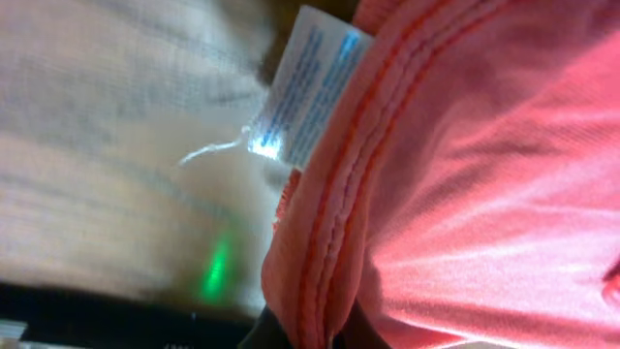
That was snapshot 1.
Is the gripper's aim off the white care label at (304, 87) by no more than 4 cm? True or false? false
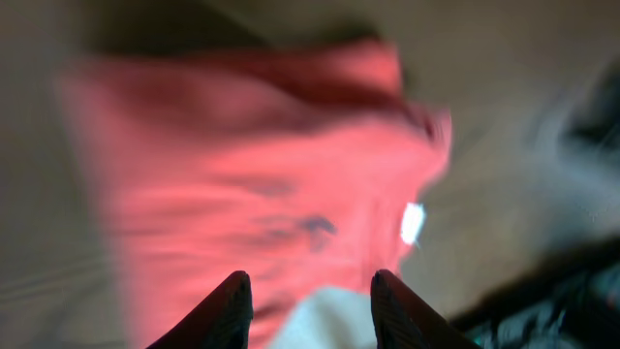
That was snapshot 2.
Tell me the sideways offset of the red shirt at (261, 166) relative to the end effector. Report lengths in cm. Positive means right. -3.5
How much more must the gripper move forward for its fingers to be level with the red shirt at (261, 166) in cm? 13.0
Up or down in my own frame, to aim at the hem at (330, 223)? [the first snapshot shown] up
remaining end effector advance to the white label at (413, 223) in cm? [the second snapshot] 16.7
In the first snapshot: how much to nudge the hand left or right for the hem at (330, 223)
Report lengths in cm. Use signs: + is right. 0.5
